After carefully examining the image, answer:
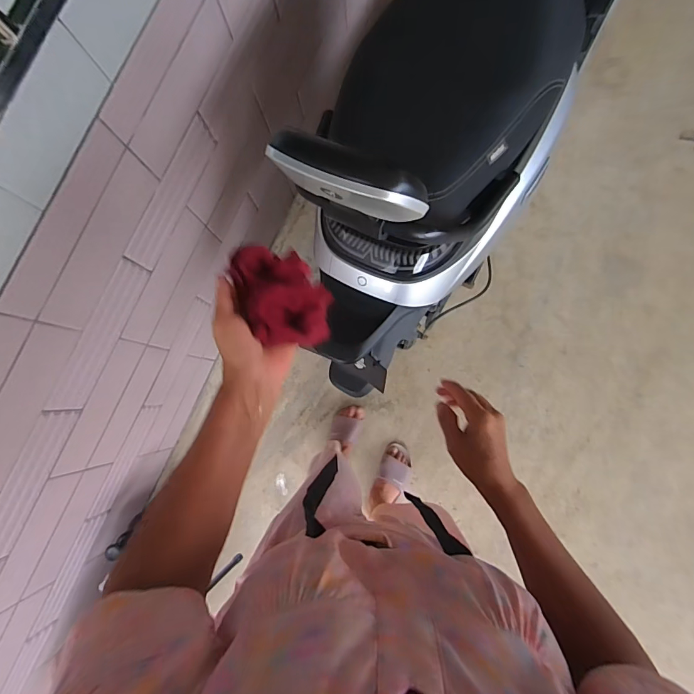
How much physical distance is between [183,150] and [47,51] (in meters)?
0.31

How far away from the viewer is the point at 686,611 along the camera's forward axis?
46.88 inches

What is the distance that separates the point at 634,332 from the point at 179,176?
1.36 metres

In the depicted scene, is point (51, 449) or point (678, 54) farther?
point (678, 54)

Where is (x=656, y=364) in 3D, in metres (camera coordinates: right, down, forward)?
(0.954, 0.053, 1.269)

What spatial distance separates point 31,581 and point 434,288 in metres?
1.05

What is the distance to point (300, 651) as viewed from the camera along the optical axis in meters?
0.25

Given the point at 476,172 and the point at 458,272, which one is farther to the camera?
the point at 458,272

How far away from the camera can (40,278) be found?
1.970 ft

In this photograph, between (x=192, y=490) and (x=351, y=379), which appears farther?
(x=351, y=379)

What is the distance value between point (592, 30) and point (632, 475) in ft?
4.09

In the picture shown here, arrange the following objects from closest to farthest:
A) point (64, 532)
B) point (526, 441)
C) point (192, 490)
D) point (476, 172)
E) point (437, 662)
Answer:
point (437, 662) < point (192, 490) < point (476, 172) < point (64, 532) < point (526, 441)

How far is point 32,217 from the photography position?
0.55 metres

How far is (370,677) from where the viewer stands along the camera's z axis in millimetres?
232

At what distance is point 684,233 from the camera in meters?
1.35

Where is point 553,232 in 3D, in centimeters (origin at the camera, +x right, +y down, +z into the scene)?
(66.8, -37.0, 132.8)

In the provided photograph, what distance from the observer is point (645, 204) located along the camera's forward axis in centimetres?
136.1

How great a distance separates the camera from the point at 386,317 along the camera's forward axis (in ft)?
2.58

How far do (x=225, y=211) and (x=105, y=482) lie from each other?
724 millimetres

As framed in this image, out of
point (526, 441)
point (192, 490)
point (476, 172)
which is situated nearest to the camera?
point (192, 490)

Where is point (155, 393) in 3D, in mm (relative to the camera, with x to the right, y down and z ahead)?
(-491, 118, 1053)

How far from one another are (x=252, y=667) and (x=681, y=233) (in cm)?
169.5

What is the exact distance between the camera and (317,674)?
0.23 meters
